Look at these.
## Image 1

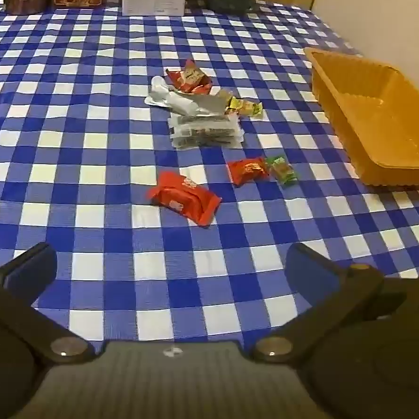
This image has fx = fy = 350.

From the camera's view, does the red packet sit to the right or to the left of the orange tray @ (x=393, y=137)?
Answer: Left
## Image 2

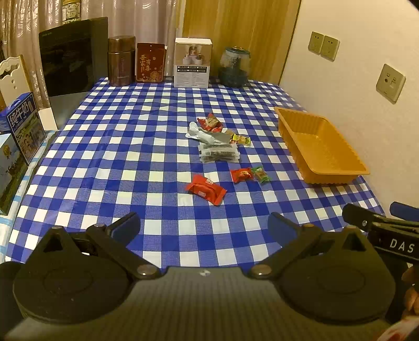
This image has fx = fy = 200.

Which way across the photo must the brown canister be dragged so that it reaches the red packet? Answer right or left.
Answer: Right
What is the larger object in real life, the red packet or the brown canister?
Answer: The brown canister
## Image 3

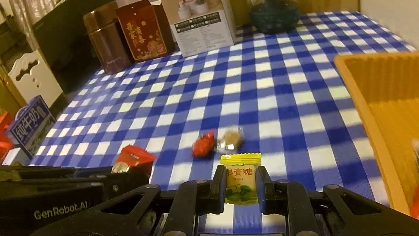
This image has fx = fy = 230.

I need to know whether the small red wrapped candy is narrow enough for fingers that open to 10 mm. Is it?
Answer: No
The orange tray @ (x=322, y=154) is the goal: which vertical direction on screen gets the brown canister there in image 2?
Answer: Down
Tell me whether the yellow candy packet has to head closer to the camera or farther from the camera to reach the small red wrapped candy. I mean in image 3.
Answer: Farther
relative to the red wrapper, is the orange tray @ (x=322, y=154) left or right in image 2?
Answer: Right
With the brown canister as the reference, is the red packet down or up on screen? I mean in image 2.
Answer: Down
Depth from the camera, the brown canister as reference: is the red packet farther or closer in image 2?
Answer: Closer
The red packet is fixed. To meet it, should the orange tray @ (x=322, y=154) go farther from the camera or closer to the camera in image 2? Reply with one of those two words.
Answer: Closer
